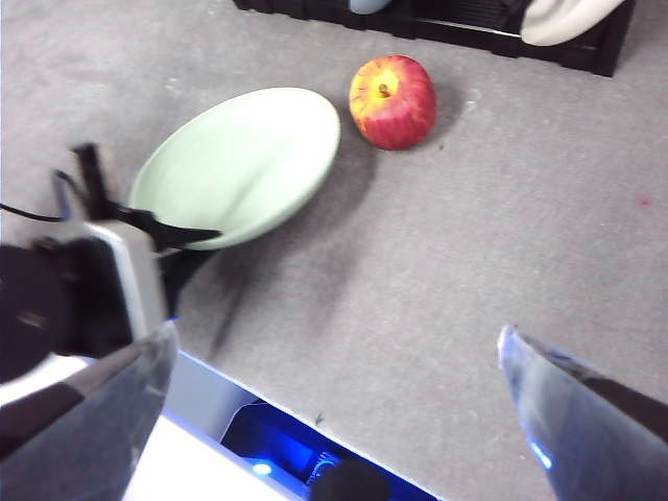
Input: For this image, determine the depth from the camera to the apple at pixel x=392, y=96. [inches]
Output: Estimated at 14.6 inches.
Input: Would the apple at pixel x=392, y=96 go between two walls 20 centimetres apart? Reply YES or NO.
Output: YES.
